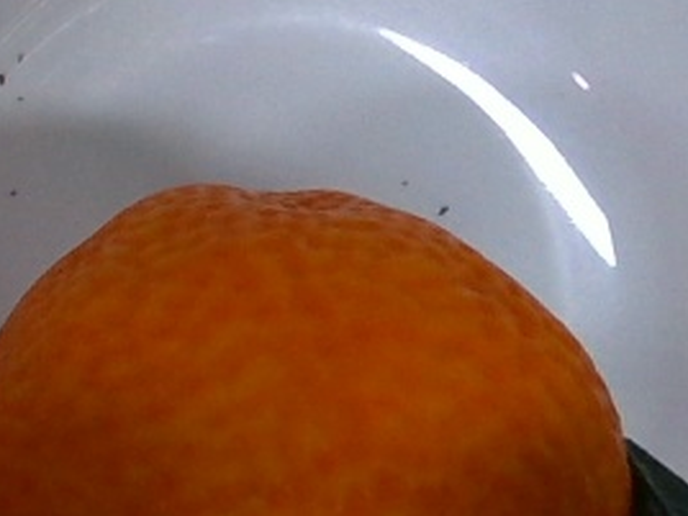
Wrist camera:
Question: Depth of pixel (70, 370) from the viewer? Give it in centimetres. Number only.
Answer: 8.2

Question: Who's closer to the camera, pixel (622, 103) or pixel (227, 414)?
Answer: pixel (227, 414)

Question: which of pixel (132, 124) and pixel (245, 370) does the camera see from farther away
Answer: pixel (132, 124)

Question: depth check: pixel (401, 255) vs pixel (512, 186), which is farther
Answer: pixel (512, 186)

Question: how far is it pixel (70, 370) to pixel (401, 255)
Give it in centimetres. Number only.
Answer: 3.0

